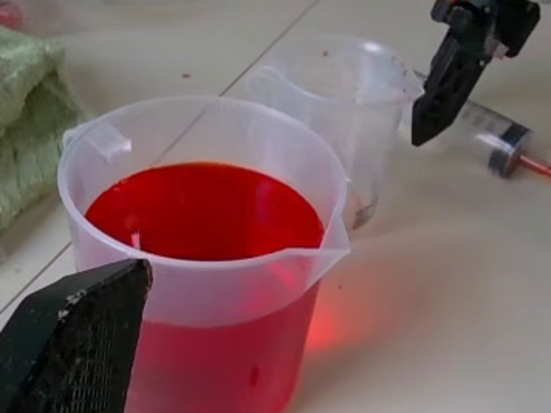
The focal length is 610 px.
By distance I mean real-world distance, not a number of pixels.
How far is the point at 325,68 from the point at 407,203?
0.098 m

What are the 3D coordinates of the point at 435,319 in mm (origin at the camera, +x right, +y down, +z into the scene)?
(80, 57, 301)

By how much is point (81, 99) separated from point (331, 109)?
202 mm

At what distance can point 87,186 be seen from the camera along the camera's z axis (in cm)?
22.2

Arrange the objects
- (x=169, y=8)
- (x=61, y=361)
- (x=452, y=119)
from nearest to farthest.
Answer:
(x=61, y=361), (x=452, y=119), (x=169, y=8)

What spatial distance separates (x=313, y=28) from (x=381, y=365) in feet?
1.238

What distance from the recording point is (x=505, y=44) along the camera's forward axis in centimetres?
37.7

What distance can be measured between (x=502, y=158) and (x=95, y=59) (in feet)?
1.010

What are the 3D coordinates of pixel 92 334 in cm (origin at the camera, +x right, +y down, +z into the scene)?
(-2.3, 1.6, 7.8)

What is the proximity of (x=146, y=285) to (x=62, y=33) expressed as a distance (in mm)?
456

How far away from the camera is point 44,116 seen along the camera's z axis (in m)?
0.382

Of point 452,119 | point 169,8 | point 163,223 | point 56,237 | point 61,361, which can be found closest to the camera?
point 61,361

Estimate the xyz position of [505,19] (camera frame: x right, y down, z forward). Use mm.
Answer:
(138, -113, 366)

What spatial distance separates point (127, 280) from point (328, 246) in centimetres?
10.8

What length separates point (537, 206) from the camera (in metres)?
0.385

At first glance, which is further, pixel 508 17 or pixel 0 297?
pixel 508 17

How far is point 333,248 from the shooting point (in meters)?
0.192

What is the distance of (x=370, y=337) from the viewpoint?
0.949ft

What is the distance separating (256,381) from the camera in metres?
0.222

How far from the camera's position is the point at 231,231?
0.258m

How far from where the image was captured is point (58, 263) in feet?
1.013

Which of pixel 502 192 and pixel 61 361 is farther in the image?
pixel 502 192
